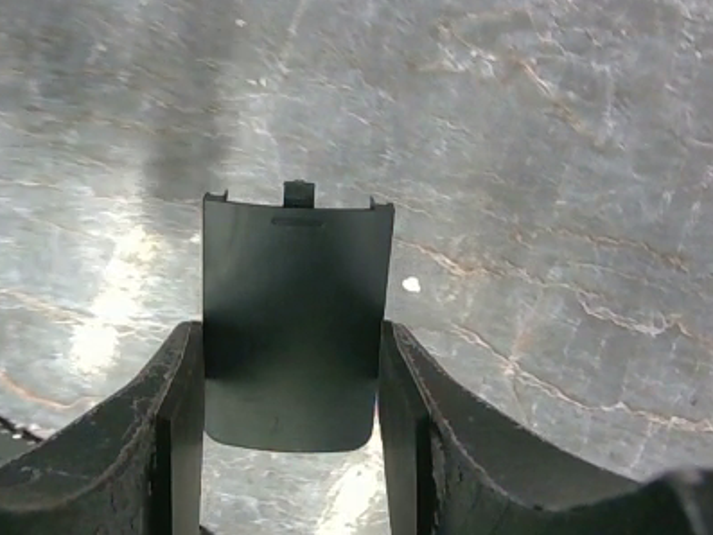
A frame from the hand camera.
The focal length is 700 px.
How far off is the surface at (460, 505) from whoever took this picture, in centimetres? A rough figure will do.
It's roughly 7 centimetres from the lens.

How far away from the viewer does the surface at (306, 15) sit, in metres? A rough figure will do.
Roughly 0.30 metres.

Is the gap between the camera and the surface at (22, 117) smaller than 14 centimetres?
No.

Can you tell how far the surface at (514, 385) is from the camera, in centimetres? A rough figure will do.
It's about 32 centimetres away.

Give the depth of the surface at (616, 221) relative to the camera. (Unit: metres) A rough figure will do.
Somewhere near 0.30 metres.

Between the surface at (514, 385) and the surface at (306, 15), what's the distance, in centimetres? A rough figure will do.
I get 18 centimetres.

